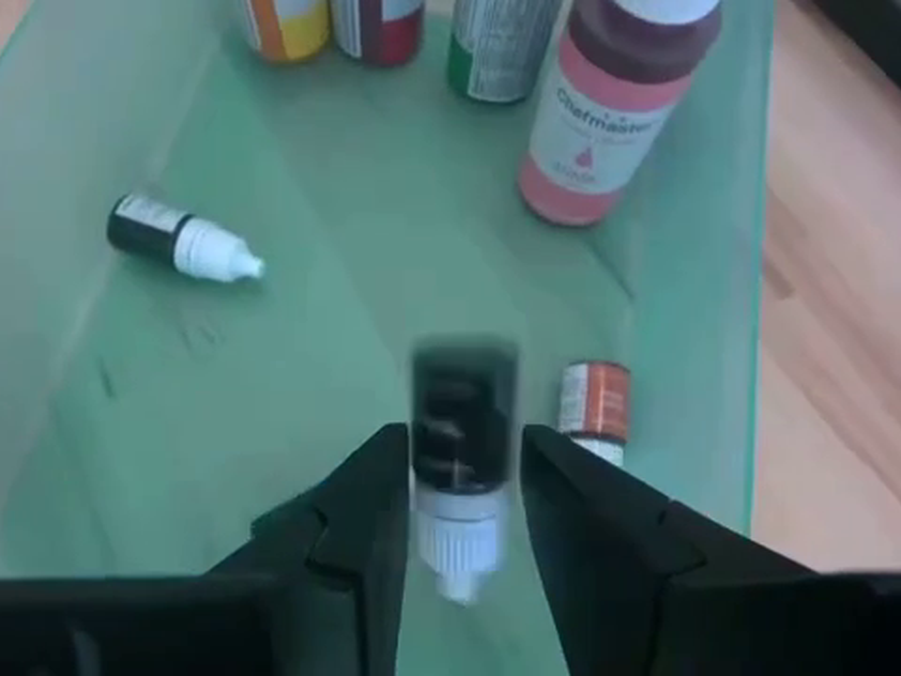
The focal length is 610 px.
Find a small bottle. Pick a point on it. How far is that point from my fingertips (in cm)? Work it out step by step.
Where the fingertips would meet: at (466, 446), depth ≈ 10.9 cm
Small bottle: at (156, 231), depth ≈ 18.4 cm
Forward = object depth - fingertip depth = 18.4 - 10.9 = 7.5 cm
Right of the fingertips ≈ -8.6 cm
Down from the fingertips ≈ -5.2 cm
Straight-line distance = √(forward² + right² + down²) = √(7.5² + (-8.6)² + (-5.2)²) = 12.5 cm
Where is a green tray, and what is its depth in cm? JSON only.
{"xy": [74, 404], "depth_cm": 18.4}
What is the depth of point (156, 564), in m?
0.168
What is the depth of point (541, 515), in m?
0.093
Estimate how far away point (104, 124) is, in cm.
19.7
